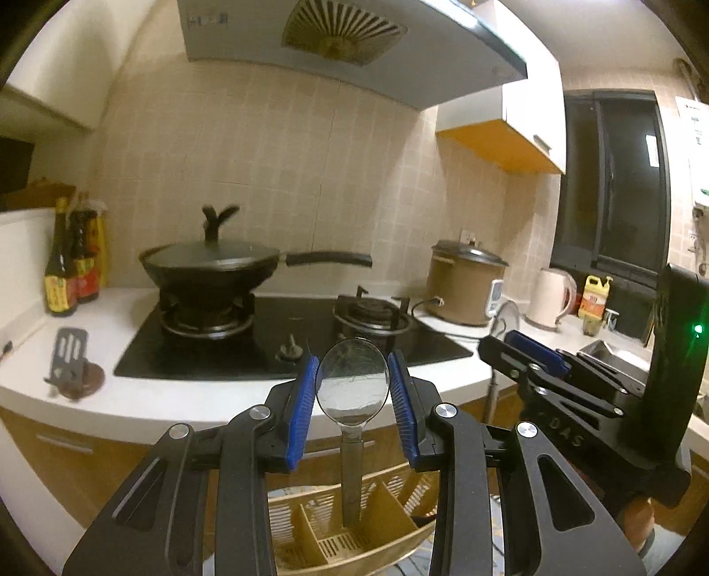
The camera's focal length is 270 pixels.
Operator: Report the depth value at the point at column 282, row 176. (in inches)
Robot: 30.7 in
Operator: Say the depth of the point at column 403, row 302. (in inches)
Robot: 30.3 in
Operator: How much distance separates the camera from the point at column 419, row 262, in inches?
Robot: 42.9 in
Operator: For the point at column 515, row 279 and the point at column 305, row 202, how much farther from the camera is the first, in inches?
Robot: 13.8 in
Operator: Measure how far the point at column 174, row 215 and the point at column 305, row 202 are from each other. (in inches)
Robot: 16.6 in
